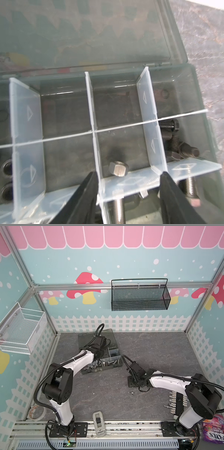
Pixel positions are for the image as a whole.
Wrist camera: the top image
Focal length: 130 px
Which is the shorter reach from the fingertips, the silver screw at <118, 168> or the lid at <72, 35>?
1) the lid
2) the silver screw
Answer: 2
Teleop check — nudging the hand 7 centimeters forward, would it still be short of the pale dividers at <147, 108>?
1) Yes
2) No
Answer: 1
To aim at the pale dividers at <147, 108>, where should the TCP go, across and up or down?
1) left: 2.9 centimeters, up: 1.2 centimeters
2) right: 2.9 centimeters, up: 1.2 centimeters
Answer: 2
